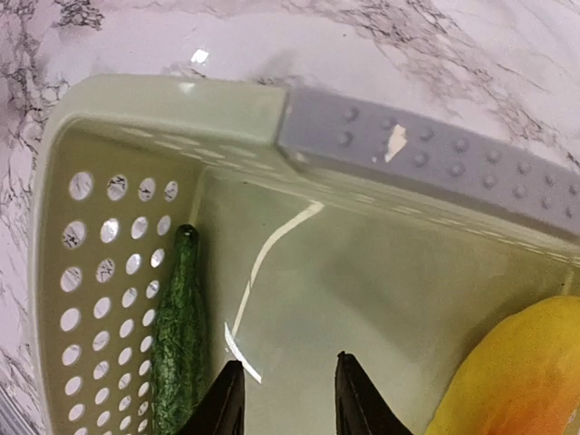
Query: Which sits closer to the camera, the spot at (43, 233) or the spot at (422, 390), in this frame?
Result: spot at (43, 233)
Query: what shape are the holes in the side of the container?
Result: they're round.
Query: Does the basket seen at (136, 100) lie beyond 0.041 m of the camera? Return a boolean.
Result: True
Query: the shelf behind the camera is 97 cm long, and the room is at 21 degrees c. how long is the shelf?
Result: the shelf is 97 cm long.
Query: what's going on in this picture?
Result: a gripper is reaching into a pale green plastic basket on a marbled surface, with a dark green cucumber-like item on the left and a yellow-orange item on the right.
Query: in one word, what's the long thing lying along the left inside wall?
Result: cucumber
